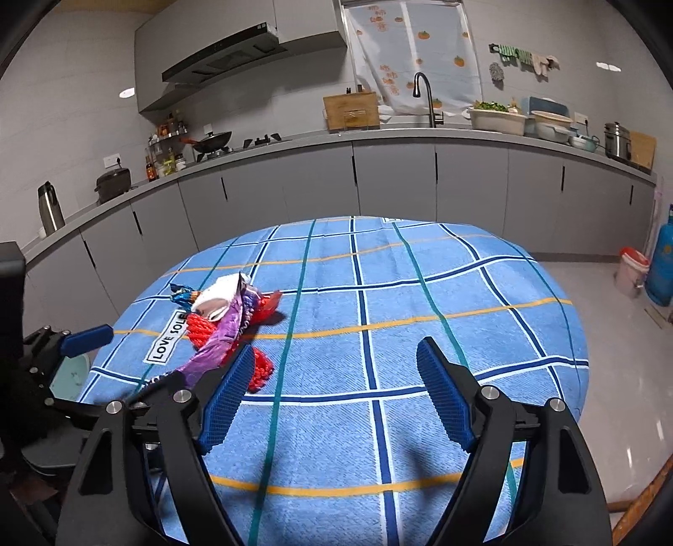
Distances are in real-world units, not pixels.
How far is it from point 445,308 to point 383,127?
5.631 feet

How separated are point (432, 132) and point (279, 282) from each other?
3.853ft

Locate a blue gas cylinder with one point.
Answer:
[663,269]

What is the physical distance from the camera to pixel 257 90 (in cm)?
159.6

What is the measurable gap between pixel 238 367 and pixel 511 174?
152.1 cm

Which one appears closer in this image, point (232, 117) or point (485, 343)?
point (485, 343)

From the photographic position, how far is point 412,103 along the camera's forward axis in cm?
146.2

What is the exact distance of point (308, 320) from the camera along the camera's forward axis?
0.277 metres

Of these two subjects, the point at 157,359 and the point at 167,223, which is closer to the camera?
the point at 157,359

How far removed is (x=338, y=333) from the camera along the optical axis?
10.01 inches

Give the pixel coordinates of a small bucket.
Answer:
(631, 271)

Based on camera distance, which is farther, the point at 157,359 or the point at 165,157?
the point at 165,157

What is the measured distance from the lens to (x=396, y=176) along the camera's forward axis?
4.132 feet

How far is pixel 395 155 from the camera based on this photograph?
1201 millimetres

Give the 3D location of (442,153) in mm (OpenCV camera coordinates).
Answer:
(559, -626, 1135)

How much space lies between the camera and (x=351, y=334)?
0.814ft

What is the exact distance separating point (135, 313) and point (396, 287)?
38.3 centimetres

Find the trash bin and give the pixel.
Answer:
[72,374]

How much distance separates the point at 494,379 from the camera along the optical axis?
0.536 ft

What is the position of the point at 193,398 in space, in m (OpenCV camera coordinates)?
(-0.046, 0.040, 0.070)
